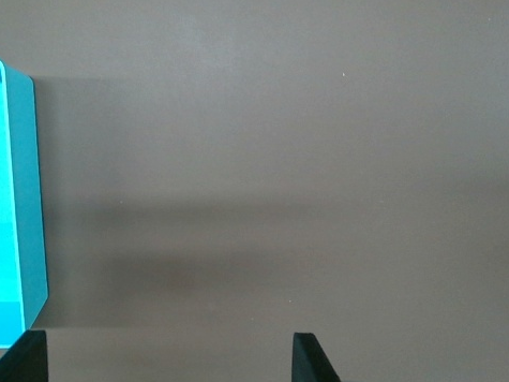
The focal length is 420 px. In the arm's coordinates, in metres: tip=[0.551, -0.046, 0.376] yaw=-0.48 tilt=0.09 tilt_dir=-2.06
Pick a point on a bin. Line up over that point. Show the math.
Bin: pixel (25, 200)
Where the gripper would land: (190, 176)
Error right in the image ~ -0.191 m
Error up in the image ~ -0.012 m
Image right, in the arm's axes = (cos(yaw), sin(yaw)) = (cos(-0.48), sin(-0.48)) = (0.887, -0.462)
Image up, in the arm's axes = (-sin(yaw), cos(yaw)) = (0.462, 0.887)
Move = error right * image right + error up * image up = -0.191 * (0.887, -0.462) + (-0.012) * (0.462, 0.887) = (-0.175, 0.078) m
Target = tip + move = (0.551, -0.046) + (-0.175, 0.078) = (0.376, 0.032) m
Length of the move = sqrt((-0.175)**2 + 0.078**2) = 0.192 m
Lined up already (within 0.02 m)? 0.192 >= 0.02, so no
